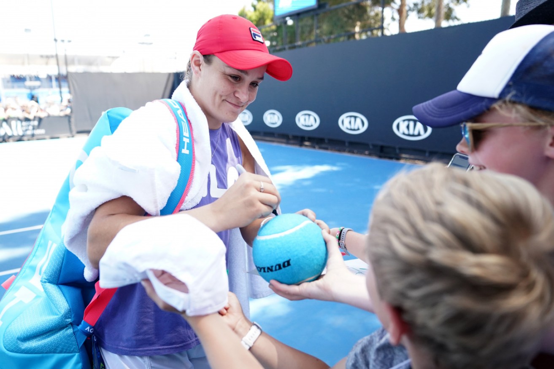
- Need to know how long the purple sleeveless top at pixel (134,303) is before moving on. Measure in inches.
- 23 inches, roughly.
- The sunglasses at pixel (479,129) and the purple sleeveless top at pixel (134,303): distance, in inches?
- roughly 33 inches
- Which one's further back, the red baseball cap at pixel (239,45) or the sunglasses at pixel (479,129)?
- Farther: the red baseball cap
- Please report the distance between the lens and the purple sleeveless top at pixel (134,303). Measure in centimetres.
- That's 117 centimetres.
